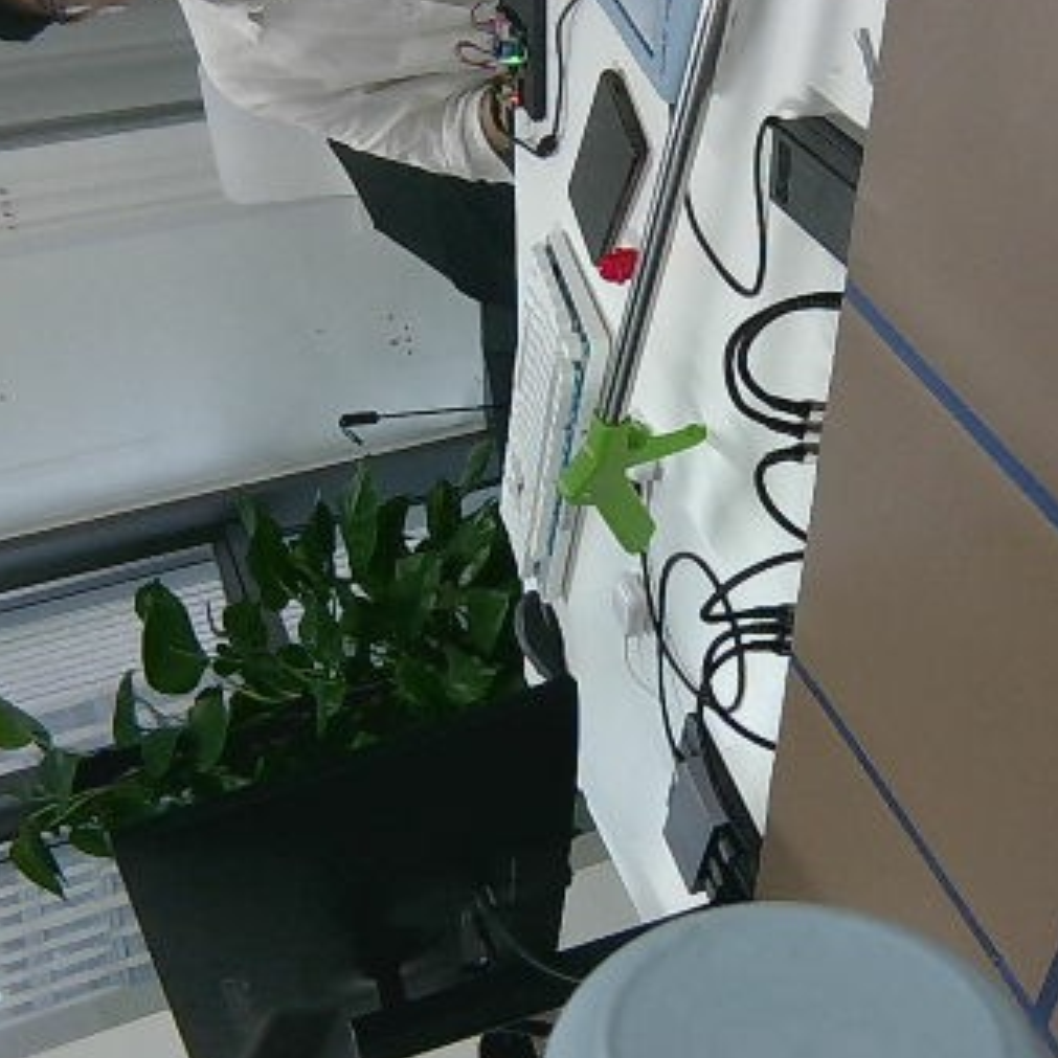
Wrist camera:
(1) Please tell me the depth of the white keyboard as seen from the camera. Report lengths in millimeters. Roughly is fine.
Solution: 1201
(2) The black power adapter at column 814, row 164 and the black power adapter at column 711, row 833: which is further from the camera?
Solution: black power adapter at column 711, row 833
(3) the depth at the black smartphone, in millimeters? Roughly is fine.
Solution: 1050
